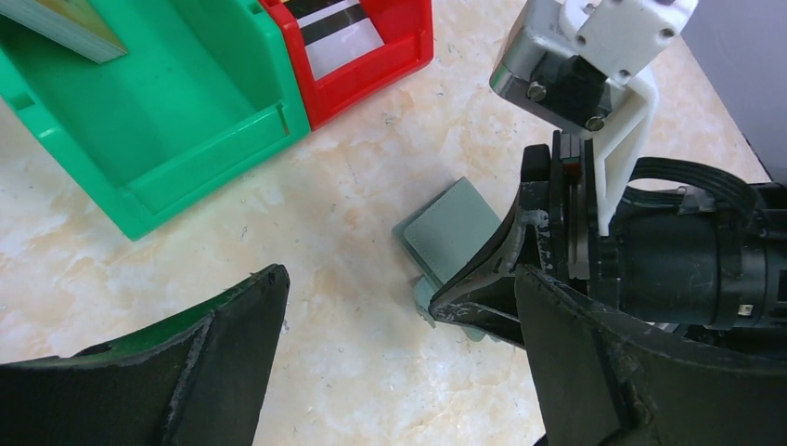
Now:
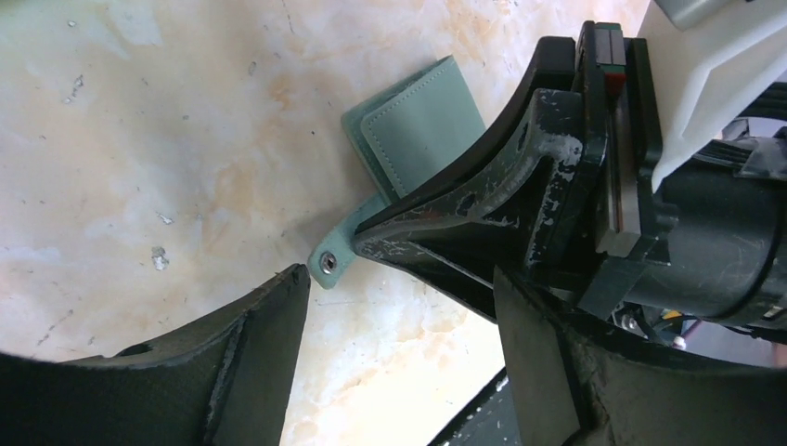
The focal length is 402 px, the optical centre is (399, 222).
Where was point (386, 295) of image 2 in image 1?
[436, 352]
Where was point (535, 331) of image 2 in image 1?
on the gripper
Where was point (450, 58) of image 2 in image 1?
[463, 178]
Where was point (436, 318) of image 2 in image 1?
[482, 373]
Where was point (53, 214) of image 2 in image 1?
hidden
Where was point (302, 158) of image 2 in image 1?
[367, 258]
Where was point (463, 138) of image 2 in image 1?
[482, 231]
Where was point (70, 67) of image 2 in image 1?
[241, 222]
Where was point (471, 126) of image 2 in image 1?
[487, 221]
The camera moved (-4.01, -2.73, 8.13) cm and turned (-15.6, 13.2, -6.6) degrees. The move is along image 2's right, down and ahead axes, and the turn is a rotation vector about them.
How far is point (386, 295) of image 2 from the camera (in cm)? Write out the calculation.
Same point in image 1: (436, 352)
Lens distortion: small
Corrected for the turn = (436, 352) rotated by (15.6, -13.2, 6.6) degrees = (335, 237)
Disparity in y = 237 - 295 = -58 px
Pixels from centre = 237 - 222 = 15 px
Depth = (focal length * move down - pixels from centre * move ahead) / disparity = (402 * (-2.73) - 15 * 8.13) / (-58) = (-1097.46 - 121.95) / (-58) = -1219.41 / (-58) = 21.0 cm
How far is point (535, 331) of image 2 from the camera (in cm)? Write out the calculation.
Same point in image 1: it moves with the camera, so can't triangulate
Depth by eye ~ 10.3 cm
